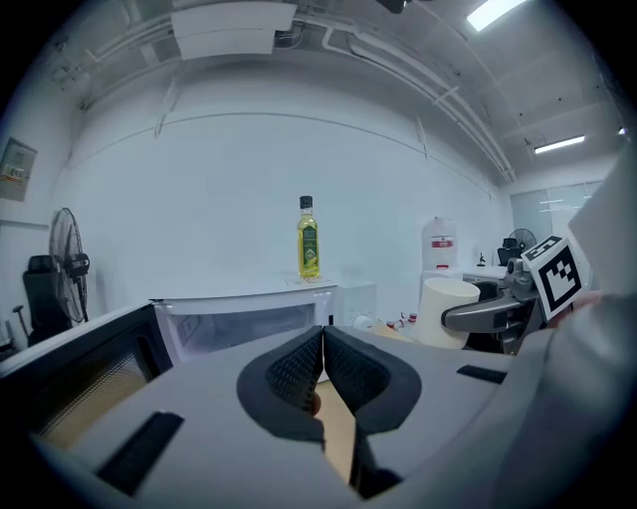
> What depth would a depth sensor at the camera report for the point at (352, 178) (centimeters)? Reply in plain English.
The scene depth at the point at (352, 178) is 105cm.
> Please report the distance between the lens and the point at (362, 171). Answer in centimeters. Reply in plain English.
The image puts the point at (362, 171) at a depth of 108cm.
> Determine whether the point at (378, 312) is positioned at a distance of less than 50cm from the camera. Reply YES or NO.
NO.
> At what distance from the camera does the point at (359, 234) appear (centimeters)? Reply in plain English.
Looking through the camera, the point at (359, 234) is about 107cm away.
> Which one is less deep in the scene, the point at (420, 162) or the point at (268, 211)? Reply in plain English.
Looking at the point at (420, 162) and the point at (268, 211), what sits nearer the lens is the point at (268, 211).
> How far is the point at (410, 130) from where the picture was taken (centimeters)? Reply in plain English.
Seen from the camera, the point at (410, 130) lies at a depth of 128cm.
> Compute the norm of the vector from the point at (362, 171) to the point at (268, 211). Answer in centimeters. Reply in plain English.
The Euclidean distance from the point at (362, 171) to the point at (268, 211) measures 79cm.
